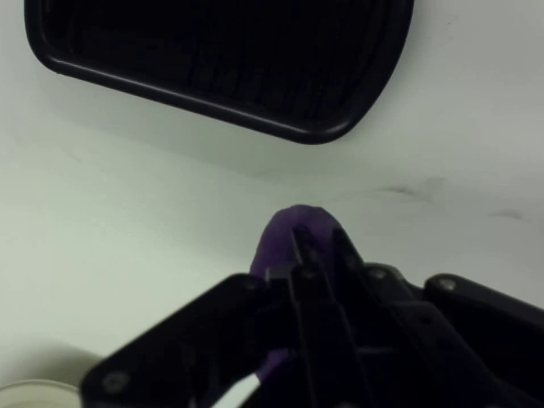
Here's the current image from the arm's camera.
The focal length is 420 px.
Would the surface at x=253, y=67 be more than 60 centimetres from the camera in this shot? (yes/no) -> no
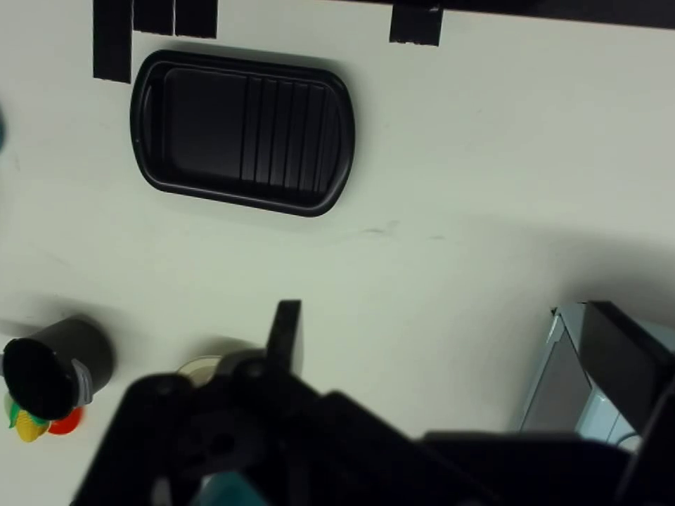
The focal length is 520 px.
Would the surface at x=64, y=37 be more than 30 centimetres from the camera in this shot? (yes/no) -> yes
